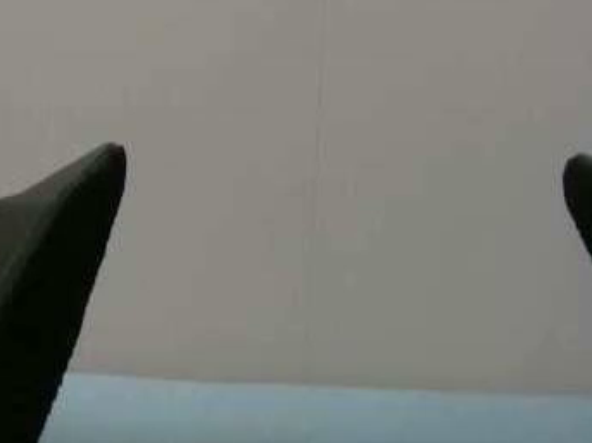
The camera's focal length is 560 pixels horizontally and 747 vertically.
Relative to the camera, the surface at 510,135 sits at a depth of 72.6 cm.
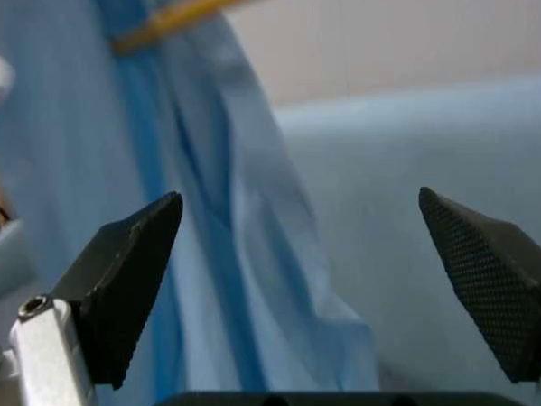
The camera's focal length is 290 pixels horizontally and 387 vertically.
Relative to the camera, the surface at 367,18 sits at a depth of 55.7 cm.
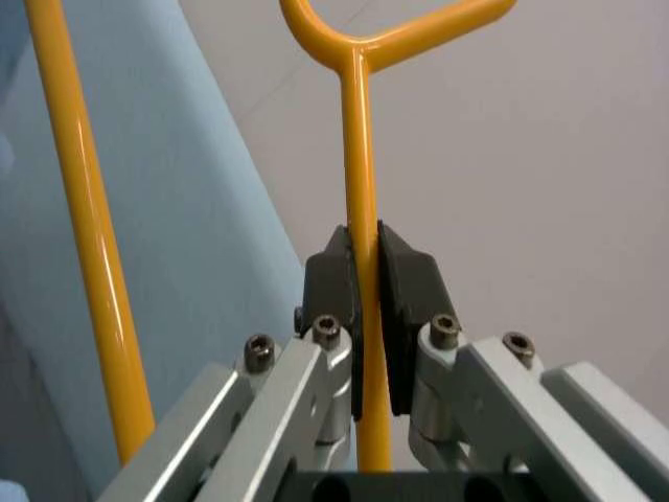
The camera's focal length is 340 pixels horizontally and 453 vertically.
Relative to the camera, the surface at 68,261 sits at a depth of 50.9 cm.
